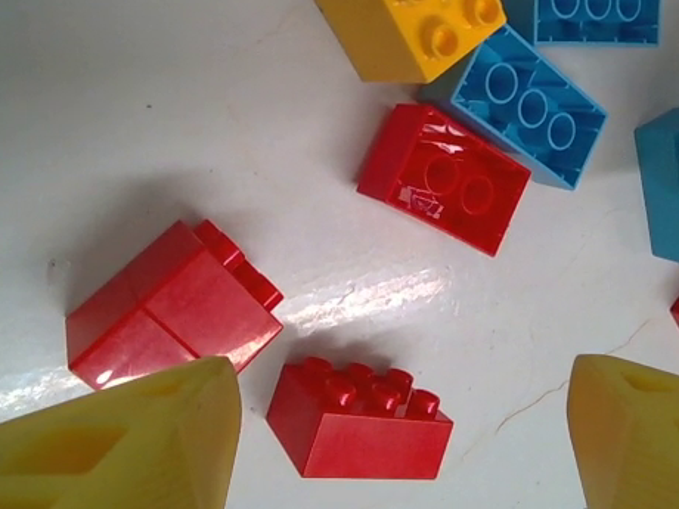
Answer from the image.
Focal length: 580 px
<question>To pick up the red brick at <360, 419>, how wide is it across?</question>
<answer>~3.4 cm</answer>
<question>how long is the thing, the red brick at <360, 419></question>
<answer>~5.7 cm</answer>
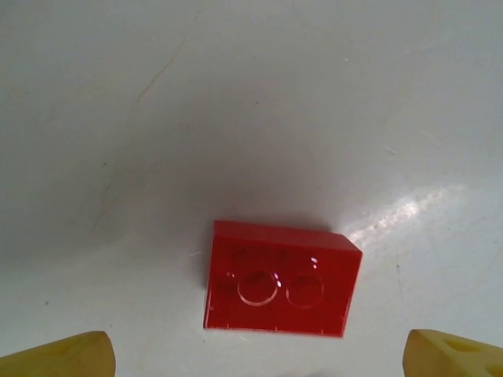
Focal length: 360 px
<question>To pick up the red lego at <280, 280>, how wide is it across?</question>
<answer>~4.8 cm</answer>
